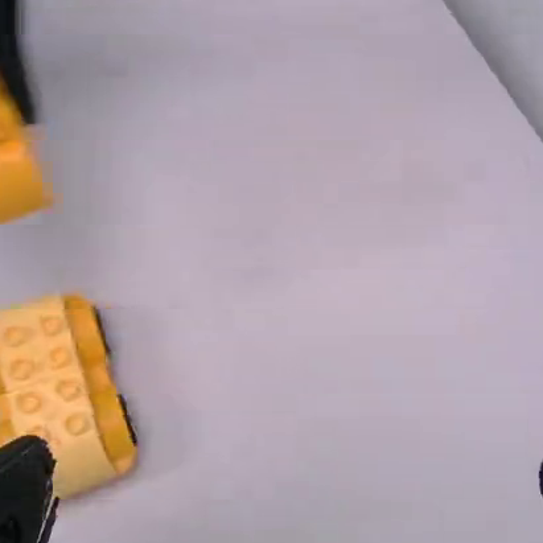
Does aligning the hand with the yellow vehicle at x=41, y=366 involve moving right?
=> No.
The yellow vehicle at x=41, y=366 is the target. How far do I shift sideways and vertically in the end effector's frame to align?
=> Left by 4.5 inches / down by 2.5 inches.
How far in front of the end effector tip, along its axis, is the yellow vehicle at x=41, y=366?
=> 4.6 inches.
